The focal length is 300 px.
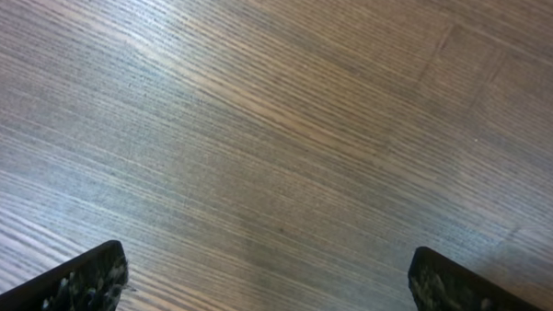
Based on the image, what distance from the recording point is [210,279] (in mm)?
195

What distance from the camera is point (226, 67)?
0.574ft

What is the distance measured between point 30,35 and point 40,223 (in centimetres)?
11.4

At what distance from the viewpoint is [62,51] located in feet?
0.56

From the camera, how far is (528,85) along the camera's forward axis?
0.18m

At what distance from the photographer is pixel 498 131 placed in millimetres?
185

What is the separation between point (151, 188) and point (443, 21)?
20.1cm

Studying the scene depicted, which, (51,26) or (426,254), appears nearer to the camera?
(426,254)

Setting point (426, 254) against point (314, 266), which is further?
point (314, 266)

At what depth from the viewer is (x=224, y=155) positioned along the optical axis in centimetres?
18.3

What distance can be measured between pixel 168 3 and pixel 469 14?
174 millimetres

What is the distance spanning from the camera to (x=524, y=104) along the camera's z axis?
18.2 centimetres

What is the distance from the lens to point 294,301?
19.9cm

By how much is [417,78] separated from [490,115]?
0.05 metres

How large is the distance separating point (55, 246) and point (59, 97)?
95 millimetres

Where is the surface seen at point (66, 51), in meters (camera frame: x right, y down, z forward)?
(-0.123, -0.061, 0.171)

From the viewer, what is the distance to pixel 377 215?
7.52 inches

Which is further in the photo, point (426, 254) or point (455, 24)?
point (455, 24)

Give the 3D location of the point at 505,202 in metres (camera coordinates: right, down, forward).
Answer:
(0.147, 0.030, 0.192)

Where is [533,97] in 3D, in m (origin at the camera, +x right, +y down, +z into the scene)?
(0.156, -0.036, 0.182)

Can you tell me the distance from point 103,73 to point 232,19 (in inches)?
3.24
